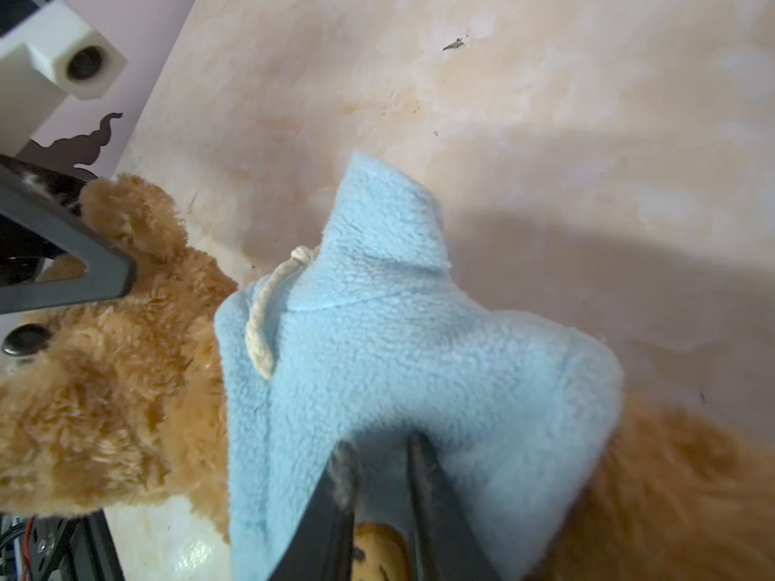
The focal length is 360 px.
Q1. Moving sideways, through which edge could the teddy bear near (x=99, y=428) leave the frame after the shorter trip: left or right?
A1. left

Q2. From the wrist camera's view, if the gripper slides left, is it moving away from or toward the eye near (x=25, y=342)?
A2. toward

Q3. If you swept your gaze across the photo from one side edge to the other, which edge, left or right, should you start from to reach the eye as early as possible?
A3. left

Q4. If the photo were rotated 180 degrees, which side would the teddy bear end up on, right or left?
A4. right

